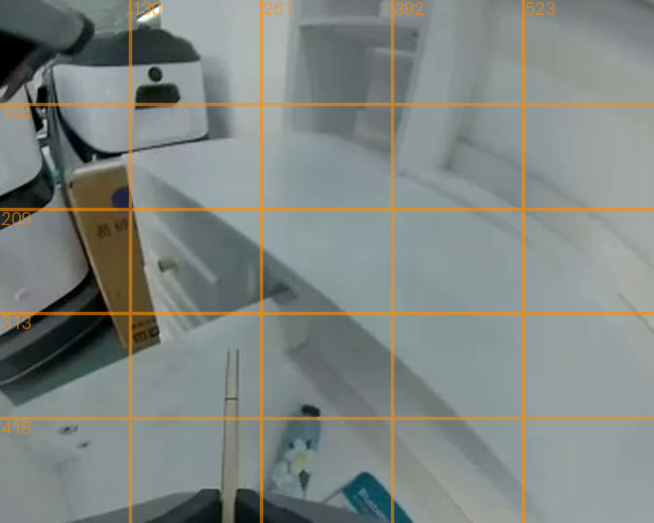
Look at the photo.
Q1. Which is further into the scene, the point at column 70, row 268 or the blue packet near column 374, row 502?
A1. Of the point at column 70, row 268 and the blue packet near column 374, row 502, the more remote from the camera is the point at column 70, row 268.

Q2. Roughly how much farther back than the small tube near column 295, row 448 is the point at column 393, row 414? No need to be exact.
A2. The offset in depth of the point at column 393, row 414 relative to the small tube near column 295, row 448 is 5 cm.

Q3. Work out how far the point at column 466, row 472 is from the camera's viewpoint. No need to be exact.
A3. From the lens, the point at column 466, row 472 is about 20 cm away.

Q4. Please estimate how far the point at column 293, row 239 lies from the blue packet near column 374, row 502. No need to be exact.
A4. Straight-line distance, the point at column 293, row 239 to the blue packet near column 374, row 502: 23 cm.

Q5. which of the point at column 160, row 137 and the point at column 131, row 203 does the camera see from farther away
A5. In terms of distance to the camera, between the point at column 160, row 137 and the point at column 131, row 203 the larger belongs to the point at column 160, row 137.

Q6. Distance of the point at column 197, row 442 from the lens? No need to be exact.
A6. From the lens, the point at column 197, row 442 is about 19 cm away.

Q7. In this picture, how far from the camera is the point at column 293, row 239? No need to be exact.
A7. The z-distance from the camera to the point at column 293, row 239 is 25 cm.

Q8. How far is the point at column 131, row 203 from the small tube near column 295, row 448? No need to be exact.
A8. Taking depth into account, the point at column 131, row 203 and the small tube near column 295, row 448 are 78 cm apart.

